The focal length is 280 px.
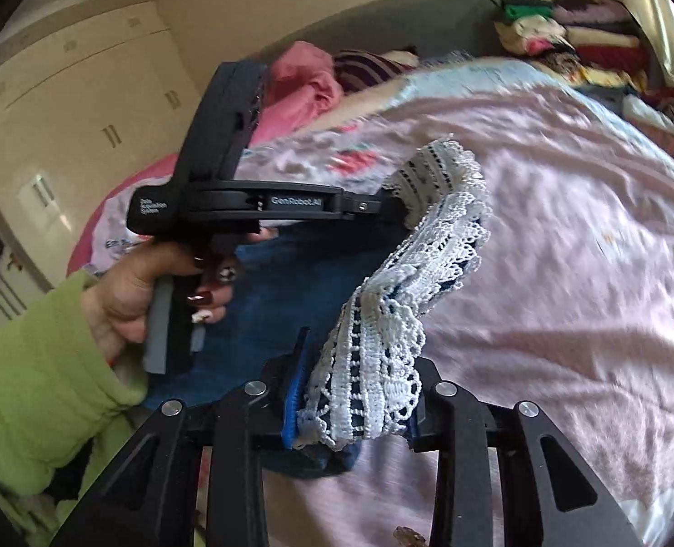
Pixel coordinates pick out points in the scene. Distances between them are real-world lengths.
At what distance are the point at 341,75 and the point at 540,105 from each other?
127.0cm

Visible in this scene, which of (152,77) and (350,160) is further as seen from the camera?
(152,77)

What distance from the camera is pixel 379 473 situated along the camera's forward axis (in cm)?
11.3

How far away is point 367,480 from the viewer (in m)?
0.113

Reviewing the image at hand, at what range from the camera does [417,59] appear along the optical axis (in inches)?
55.46

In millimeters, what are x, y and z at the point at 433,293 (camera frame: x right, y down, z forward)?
(37, 8, 104)

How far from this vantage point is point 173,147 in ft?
7.225

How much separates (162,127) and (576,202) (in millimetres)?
2991

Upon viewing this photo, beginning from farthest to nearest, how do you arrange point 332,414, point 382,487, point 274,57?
point 274,57
point 382,487
point 332,414

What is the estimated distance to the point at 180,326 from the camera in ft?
0.526

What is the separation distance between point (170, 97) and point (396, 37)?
2.213m

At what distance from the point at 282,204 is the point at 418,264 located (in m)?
0.070

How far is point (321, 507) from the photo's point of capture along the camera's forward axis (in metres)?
0.109

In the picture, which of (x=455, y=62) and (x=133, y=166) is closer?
(x=455, y=62)

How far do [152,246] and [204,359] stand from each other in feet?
0.369

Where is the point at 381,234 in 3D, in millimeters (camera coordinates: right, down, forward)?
(34, -30, 214)

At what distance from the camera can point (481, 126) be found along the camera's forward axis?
1.109 feet

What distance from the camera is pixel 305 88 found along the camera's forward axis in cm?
100.7

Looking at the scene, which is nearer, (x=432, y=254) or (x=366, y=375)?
(x=366, y=375)

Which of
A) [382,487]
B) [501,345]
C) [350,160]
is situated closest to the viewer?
[382,487]

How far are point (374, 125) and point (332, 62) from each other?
1.183 meters

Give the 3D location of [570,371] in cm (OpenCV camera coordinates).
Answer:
(11.9, 5.1, 10.0)

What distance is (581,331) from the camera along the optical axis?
106 millimetres
